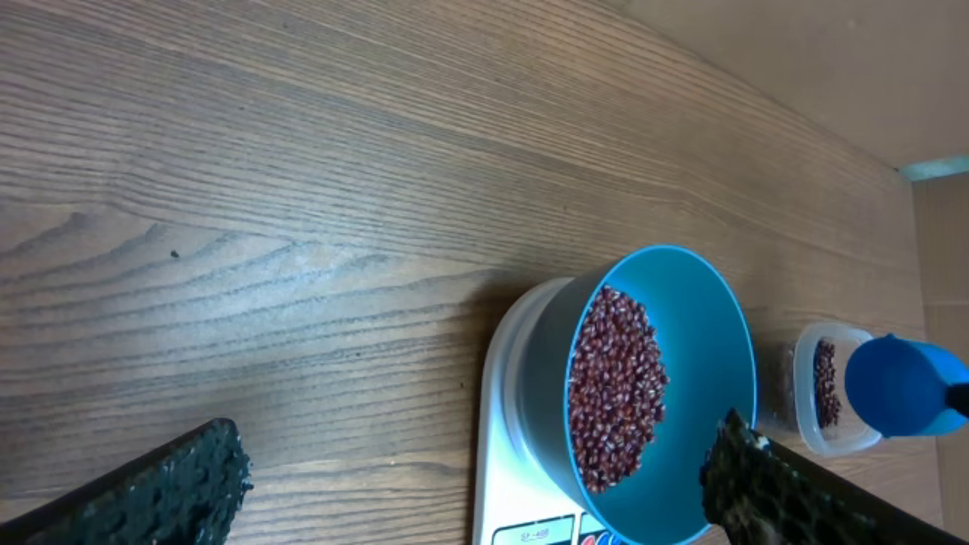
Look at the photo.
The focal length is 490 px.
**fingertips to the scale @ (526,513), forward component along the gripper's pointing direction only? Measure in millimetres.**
That'd be 142 mm.

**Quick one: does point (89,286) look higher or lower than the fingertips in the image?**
Point (89,286) is higher in the image.

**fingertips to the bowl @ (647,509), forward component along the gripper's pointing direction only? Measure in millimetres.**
That'd be 134 mm.

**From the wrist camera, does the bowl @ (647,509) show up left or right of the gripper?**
right

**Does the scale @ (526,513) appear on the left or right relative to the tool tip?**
It's right for the scale @ (526,513).

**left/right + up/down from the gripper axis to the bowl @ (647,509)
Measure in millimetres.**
To line the gripper up with the bowl @ (647,509) in its own frame, it should move 99 mm right and 188 mm down.

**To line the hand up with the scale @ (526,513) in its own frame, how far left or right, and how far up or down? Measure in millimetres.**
The gripper should go 26 mm right and 202 mm down.

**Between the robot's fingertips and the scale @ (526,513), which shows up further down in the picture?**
The scale @ (526,513) is further down in the picture.

